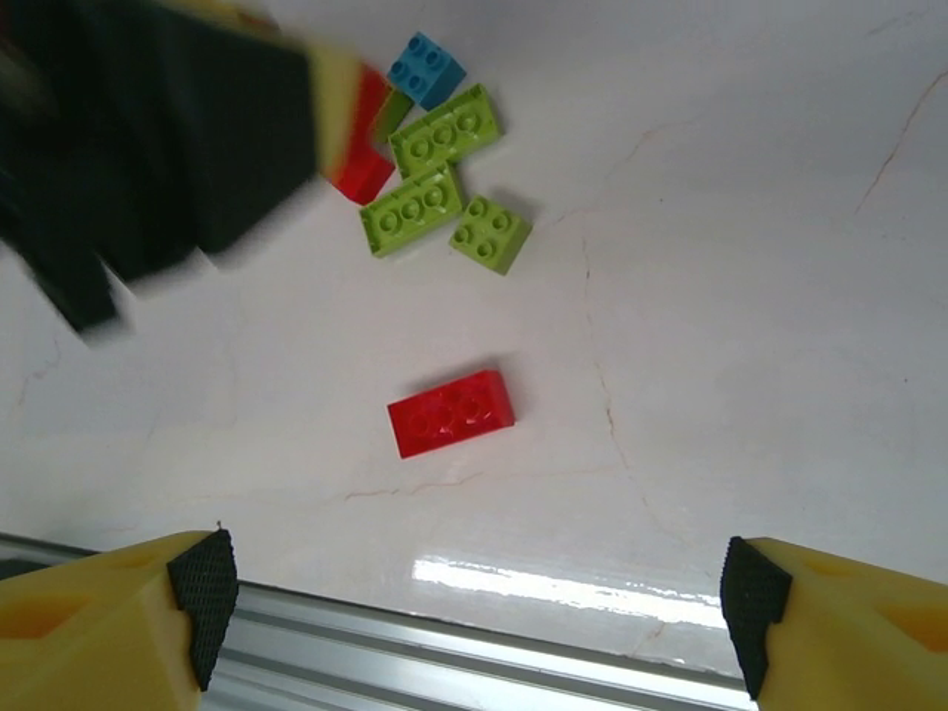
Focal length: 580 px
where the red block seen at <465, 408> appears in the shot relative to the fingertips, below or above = Above.
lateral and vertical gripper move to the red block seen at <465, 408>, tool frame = 0.6 cm to the left, 9.2 cm down.
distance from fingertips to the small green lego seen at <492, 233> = 23.6 cm.
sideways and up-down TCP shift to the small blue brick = 3.0 cm to the left, 6.8 cm up.
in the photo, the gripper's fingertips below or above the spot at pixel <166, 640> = Above.
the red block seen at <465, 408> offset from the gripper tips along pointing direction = 19.6 cm.
